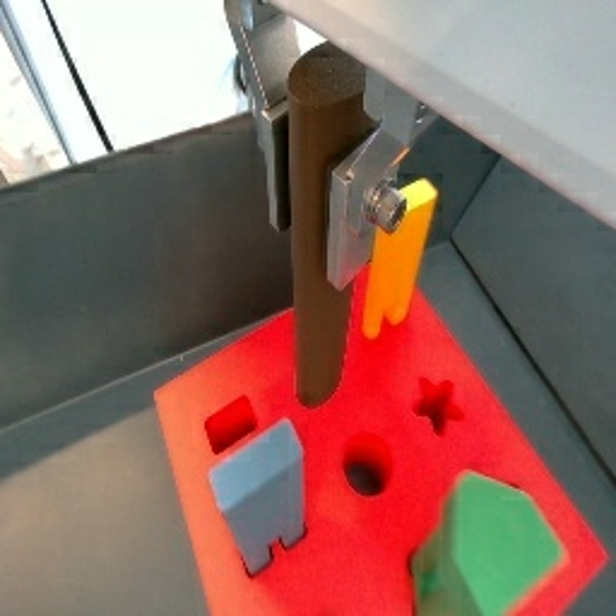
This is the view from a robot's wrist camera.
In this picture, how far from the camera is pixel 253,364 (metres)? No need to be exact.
0.30 metres

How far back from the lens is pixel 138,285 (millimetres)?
316 millimetres

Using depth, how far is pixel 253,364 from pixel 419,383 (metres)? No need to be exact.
0.13 metres

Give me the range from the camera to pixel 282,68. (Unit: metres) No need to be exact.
0.13 metres

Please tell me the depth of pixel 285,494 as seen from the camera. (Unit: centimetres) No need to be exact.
18 centimetres

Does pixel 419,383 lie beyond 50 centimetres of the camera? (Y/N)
N

